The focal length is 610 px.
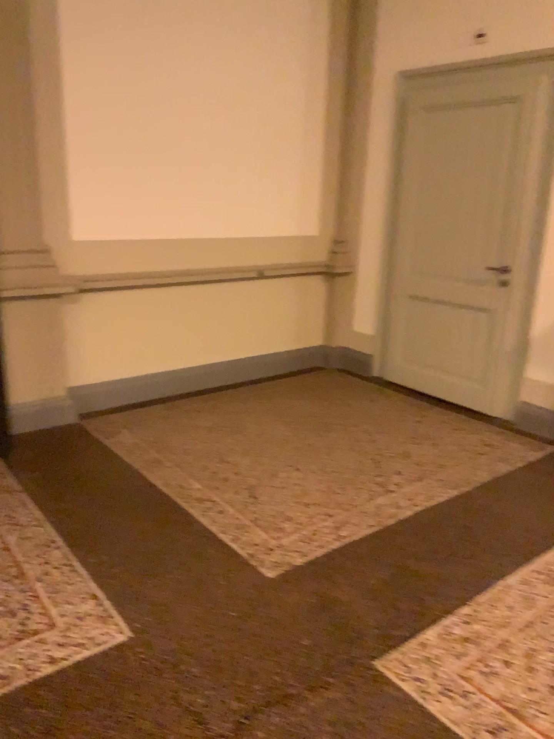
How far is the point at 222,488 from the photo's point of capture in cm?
308

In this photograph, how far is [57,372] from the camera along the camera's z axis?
392 centimetres

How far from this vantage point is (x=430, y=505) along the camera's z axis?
2.97 metres

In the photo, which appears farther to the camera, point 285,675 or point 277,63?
point 277,63

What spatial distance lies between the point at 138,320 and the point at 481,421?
2.43 m

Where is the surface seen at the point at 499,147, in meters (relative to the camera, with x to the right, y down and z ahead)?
(1.39, -1.33, 3.81)

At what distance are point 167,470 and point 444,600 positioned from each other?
1.58m

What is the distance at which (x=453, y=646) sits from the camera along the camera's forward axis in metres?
2.04

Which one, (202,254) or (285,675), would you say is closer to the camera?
(285,675)

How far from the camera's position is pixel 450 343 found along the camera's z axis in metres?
4.32

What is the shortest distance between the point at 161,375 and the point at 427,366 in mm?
1938

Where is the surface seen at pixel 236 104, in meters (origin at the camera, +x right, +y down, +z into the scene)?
(-0.28, -1.82, 4.35)

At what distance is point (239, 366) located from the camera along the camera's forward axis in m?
4.83

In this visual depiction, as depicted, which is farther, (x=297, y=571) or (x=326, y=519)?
(x=326, y=519)

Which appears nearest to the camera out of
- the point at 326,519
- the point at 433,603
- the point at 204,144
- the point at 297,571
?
the point at 433,603

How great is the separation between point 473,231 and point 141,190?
2202 millimetres

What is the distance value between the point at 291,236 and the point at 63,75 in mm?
2050

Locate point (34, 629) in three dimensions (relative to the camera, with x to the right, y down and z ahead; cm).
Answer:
(-80, 89, 204)

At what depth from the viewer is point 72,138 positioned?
3.68 meters

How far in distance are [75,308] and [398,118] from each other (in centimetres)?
261

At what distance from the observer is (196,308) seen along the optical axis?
4547mm

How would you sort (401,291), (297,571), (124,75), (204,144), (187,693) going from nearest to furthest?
(187,693), (297,571), (124,75), (204,144), (401,291)

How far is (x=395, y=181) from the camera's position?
448 cm
